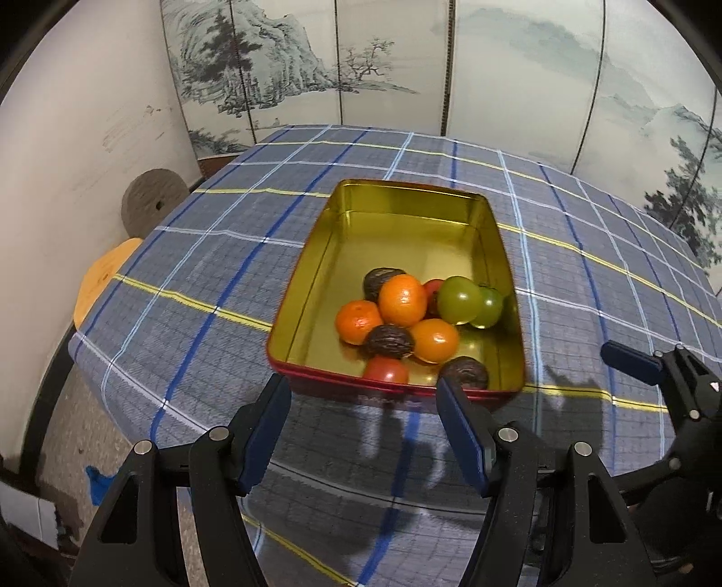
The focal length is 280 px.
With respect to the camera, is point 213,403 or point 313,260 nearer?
point 213,403

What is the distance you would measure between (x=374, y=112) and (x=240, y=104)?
28.60 inches

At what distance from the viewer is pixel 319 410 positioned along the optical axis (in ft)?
0.65

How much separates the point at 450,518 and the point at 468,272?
233mm

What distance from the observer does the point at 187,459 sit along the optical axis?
61 millimetres

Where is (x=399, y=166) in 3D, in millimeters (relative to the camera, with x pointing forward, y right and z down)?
(432, 66, -238)

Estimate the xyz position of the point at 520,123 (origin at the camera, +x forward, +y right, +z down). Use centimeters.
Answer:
(66.0, 53.0, -60.4)

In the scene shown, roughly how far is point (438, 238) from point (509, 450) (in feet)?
0.91

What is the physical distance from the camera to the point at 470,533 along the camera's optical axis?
0.13m

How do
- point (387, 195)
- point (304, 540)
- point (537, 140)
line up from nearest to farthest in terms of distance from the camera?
point (304, 540)
point (387, 195)
point (537, 140)

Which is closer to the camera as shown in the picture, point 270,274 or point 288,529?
point 288,529

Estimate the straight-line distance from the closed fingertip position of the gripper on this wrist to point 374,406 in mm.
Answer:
79

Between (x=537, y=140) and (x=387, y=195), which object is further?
(x=537, y=140)

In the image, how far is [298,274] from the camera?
22.3 centimetres

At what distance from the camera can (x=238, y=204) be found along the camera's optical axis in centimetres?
37.7

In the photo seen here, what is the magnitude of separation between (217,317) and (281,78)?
49.01 inches

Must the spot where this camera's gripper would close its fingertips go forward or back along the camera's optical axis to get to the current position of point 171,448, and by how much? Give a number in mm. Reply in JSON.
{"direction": "back", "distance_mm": 66}

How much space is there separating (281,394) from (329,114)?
1.28 m

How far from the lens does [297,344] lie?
9.04 inches

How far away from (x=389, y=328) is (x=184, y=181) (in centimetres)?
182.9

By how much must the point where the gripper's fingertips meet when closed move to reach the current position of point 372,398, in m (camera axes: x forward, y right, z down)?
(0.052, 0.008, 0.029)

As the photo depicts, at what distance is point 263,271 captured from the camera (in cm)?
28.7

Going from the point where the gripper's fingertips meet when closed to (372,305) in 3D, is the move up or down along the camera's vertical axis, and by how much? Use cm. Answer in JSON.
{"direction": "up", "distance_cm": 3.5}

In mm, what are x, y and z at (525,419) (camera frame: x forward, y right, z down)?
(182, 133, 92)

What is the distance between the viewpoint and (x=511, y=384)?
0.18m

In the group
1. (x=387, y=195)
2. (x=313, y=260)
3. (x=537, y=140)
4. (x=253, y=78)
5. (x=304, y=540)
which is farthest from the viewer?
(x=253, y=78)

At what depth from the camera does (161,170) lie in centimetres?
112.4
